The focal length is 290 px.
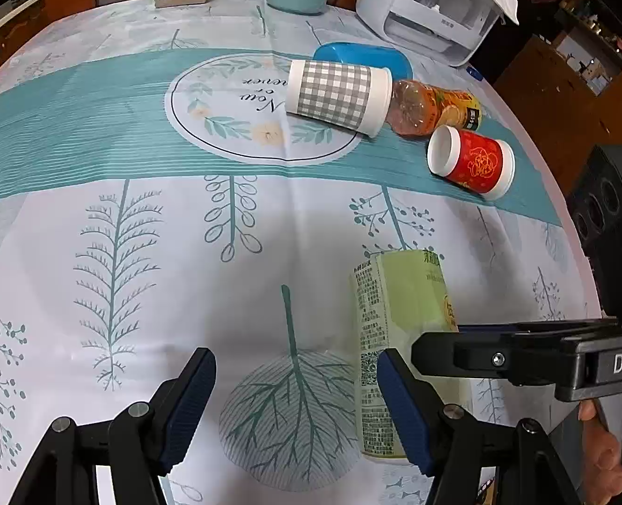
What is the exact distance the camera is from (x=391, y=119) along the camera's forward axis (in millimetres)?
284

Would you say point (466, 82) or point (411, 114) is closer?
point (411, 114)

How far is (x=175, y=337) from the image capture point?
14.6cm

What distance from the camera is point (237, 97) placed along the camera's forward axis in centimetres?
24.5

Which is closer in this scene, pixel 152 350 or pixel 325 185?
pixel 152 350

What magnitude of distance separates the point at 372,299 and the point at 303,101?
0.177 m

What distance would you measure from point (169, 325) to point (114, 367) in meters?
0.043

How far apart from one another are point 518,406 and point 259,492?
9.52 inches

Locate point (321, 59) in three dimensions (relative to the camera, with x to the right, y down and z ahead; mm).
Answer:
(15, -214, 265)

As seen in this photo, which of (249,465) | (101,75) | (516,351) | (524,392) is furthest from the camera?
(101,75)

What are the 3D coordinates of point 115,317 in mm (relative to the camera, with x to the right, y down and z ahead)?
(-116, 36, 139)

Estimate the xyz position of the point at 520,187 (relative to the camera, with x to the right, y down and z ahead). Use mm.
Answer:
(322, -107, 349)

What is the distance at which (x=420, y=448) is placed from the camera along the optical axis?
6.4cm

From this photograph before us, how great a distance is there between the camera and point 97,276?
0.475 ft

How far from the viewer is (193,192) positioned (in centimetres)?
18.9

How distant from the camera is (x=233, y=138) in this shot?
0.724 ft

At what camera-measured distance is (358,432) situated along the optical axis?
0.425 feet

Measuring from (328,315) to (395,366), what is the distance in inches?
3.22

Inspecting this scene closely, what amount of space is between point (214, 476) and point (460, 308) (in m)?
0.217

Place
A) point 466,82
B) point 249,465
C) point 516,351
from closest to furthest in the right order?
point 516,351
point 249,465
point 466,82

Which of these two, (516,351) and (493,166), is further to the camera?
(493,166)

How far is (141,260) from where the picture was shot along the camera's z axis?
158 millimetres

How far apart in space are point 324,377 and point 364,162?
0.605 feet
